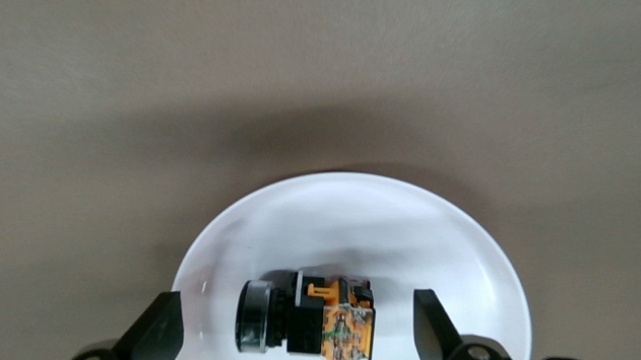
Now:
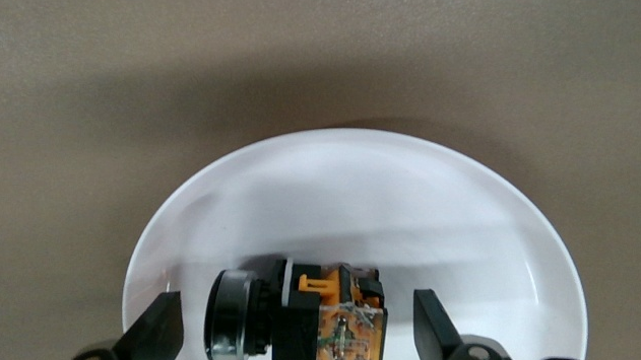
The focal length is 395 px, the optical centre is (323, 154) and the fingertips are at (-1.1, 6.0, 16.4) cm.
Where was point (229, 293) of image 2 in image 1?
[253, 298]
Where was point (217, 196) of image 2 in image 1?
[244, 222]
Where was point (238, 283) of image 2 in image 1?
[260, 290]
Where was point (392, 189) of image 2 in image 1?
[380, 217]
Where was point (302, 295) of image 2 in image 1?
[310, 299]
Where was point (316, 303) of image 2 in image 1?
[321, 305]
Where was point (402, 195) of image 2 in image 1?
[388, 222]
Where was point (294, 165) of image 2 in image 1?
[304, 199]
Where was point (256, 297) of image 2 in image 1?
[275, 301]
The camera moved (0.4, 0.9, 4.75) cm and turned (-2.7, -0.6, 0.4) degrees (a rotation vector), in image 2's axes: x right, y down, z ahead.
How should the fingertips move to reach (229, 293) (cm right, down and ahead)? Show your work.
Match in image 1: (253, 298)
Lens distortion: small
Corrected for the turn = (253, 298) rotated by (2.7, 0.6, -0.4) degrees = (259, 277)
Shift in x = 259 - 229 = 30 px
Pixels from centre = 259 - 323 = -64 px
Depth = (focal length · move right - pixels from centre · move ahead) / shift = (395 · 0.4 - (-64) · 4.75) / 30 = (158 - (-304)) / 30 = 462 / 30 = 15.4 cm
Right of the camera = (x - centre x) · depth / focal length = (229 - 323) · 15.4 / 395 = -3.7 cm
Down from the camera = (y - centre y) · depth / focal length = (293 - 154) · 15.4 / 395 = 5.4 cm
Offset = (right, down, depth) - fingertips = (-3.7, 5.4, 15.4) - (-1.1, 6.0, 16.4) = (-2.6, -0.6, -1.0) cm
If I closed now, would that point be between the fingertips? maybe
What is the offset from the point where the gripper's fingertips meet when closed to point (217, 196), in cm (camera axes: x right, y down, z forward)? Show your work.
Match in image 1: (244, 222)
Lens distortion: small
Corrected for the turn = (244, 222) rotated by (2.7, 0.6, -0.4) degrees = (249, 203)
Shift in x = 249 - 217 = 32 px
Pixels from centre = 249 - 323 = -74 px
Depth = (focal length · move right - pixels from centre · move ahead) / shift = (395 · 0.4 - (-74) · 4.75) / 32 = (158 - (-351.5)) / 32 = 509.5 / 32 = 15.9 cm
Right of the camera = (x - centre x) · depth / focal length = (217 - 323) · 15.9 / 395 = -4.3 cm
Down from the camera = (y - centre y) · depth / focal length = (196 - 154) · 15.9 / 395 = 1.7 cm
Offset = (right, down, depth) - fingertips = (-4.3, 1.7, 15.9) - (-1.1, 6.0, 16.4) = (-3.2, -4.3, -0.5) cm
If I closed now, would that point be between the fingertips? no
